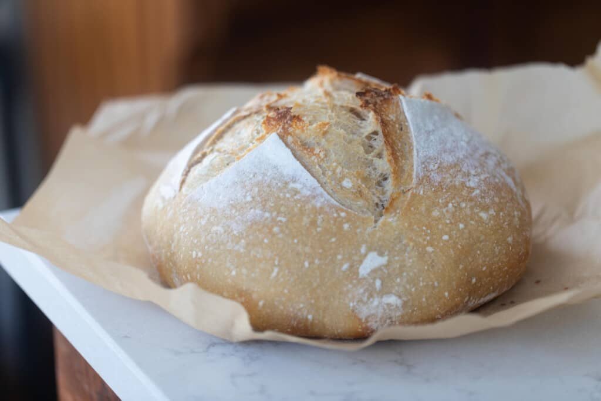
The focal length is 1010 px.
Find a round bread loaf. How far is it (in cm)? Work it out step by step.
Position in the image: (340, 211)
Endpoints: (145, 205), (529, 215)
Size in pixels = sqrt((529 - 145)^2 + (215 - 205)^2) = 384 px
True size ≈ 21.5 cm
Depth = focal length * true size / size in pixels = 1010 * 21.5 / 384 = 56.5 cm
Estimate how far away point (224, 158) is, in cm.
60.0
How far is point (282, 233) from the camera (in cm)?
54.7
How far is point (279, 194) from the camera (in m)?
0.56
